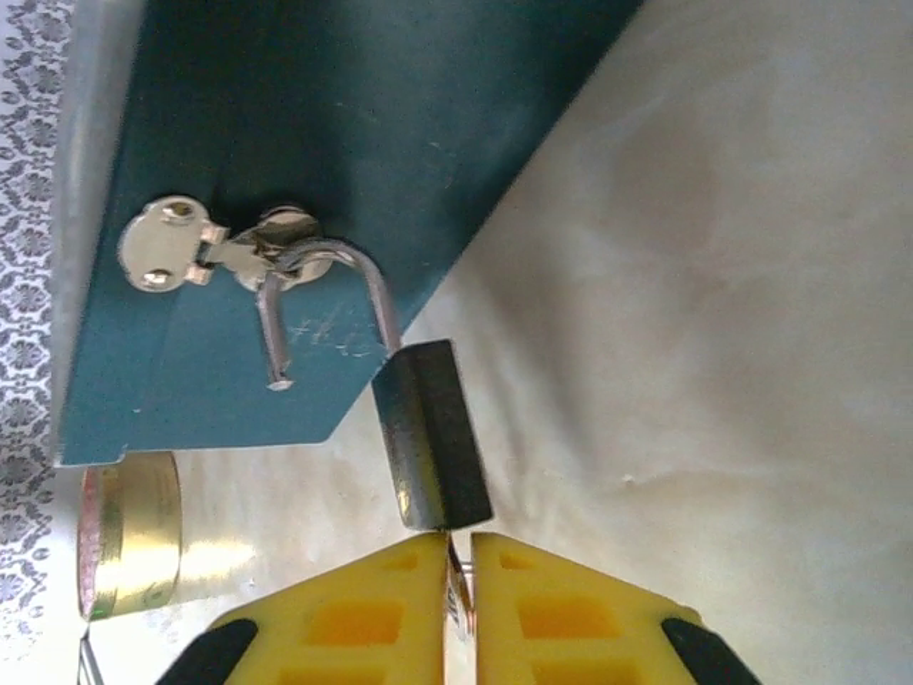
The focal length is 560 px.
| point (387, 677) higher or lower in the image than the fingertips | lower |
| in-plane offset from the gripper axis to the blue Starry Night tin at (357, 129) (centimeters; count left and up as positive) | 1.8, 6.4 |
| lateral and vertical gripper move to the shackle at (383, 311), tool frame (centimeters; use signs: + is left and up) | 1.5, 3.1 |
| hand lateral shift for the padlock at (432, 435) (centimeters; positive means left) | 0.4 |
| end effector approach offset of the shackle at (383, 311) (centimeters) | 3.4 |
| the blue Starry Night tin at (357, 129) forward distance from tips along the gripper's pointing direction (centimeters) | 3.5 |
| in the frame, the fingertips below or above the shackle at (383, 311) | below |
